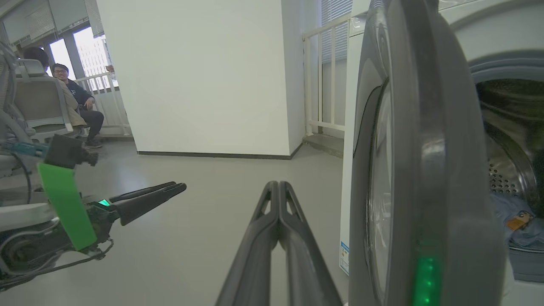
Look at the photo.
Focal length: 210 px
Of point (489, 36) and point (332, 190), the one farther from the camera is point (332, 190).
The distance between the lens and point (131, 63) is 173.4 centimetres.
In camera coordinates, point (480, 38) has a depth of 27.3 centimetres.
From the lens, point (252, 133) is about 172.7 centimetres away.
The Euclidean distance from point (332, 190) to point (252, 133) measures 83.1 centimetres.
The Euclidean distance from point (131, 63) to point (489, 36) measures 216.8 centimetres.
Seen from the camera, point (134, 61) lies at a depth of 172.6 centimetres.
